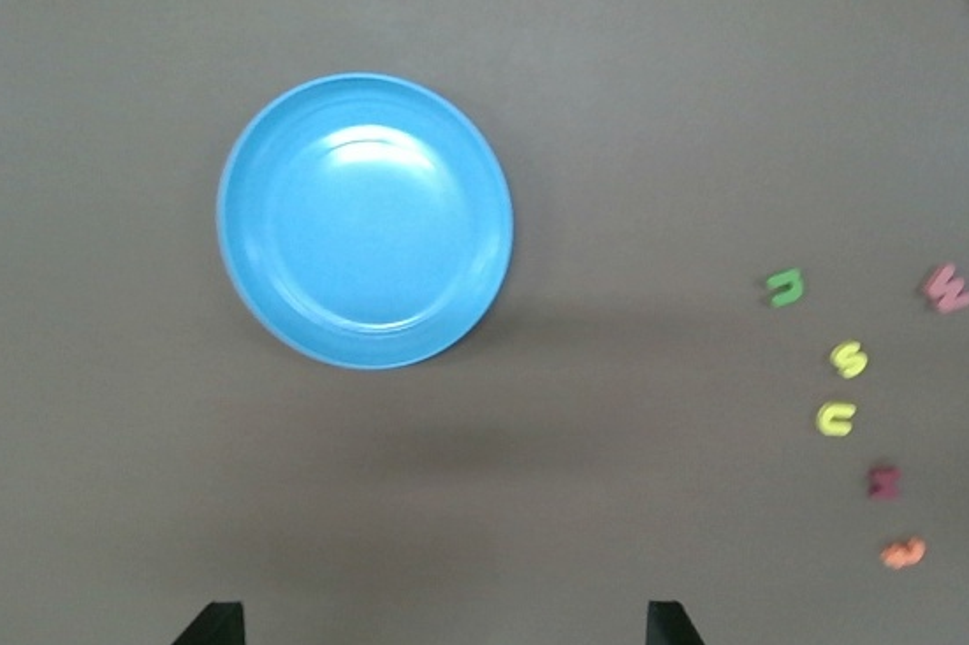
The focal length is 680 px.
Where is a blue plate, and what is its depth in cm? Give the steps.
Location: (366, 215)
Edge pixels: (365, 74), (365, 368)
Span in pixels = 368 − 74 = 294 px
True span ≈ 19.5 cm
Distance from the camera = focal length × true span ÷ span in pixels = 680 × 19.5 ÷ 294 = 45.1 cm
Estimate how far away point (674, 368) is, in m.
0.514
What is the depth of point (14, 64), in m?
0.450
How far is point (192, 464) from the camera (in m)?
0.526
